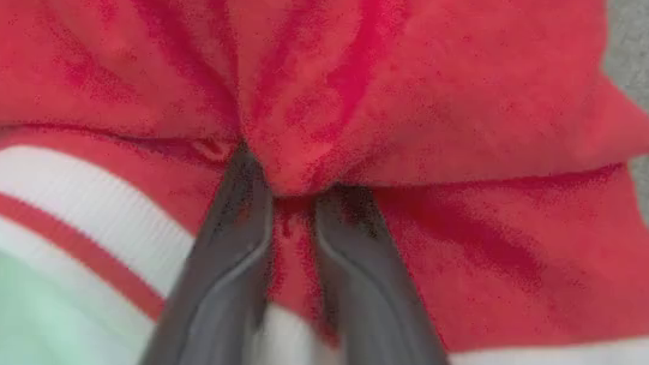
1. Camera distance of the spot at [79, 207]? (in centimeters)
10.1
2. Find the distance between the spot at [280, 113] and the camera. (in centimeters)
10.0
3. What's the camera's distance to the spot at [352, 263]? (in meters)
0.084
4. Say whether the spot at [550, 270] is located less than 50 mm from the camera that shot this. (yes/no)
No.
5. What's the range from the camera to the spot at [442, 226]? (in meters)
0.111
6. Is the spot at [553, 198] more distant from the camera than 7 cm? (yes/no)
Yes.
